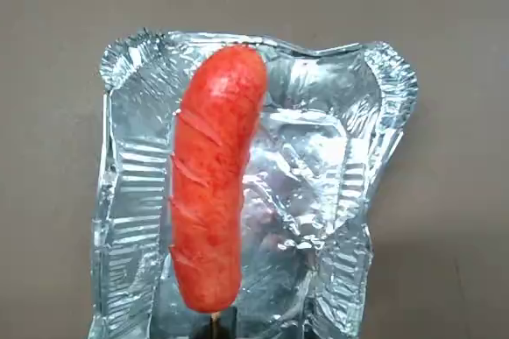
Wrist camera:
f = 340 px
The width across the red-orange sausage seen at (213, 174) works out to 23 millimeters.
The nearer to the camera, of the crinkled aluminum foil pan seen at (314, 183) and the red-orange sausage seen at (213, 174), is the red-orange sausage.
Taking depth into account, the crinkled aluminum foil pan seen at (314, 183) and the red-orange sausage seen at (213, 174) are 101 millimeters apart.
